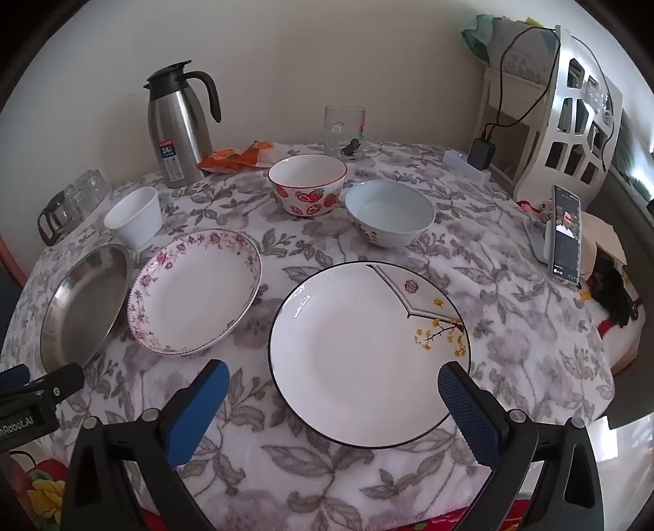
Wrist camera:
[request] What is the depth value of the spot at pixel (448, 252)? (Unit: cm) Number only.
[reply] 31.2
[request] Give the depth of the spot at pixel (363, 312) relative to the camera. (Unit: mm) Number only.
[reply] 257
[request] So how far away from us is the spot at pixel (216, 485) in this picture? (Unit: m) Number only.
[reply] 0.149
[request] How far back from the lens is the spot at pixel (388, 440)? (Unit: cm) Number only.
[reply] 16.2
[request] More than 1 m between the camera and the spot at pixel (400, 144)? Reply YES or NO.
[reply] NO
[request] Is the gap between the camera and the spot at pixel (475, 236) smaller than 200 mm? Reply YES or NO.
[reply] NO
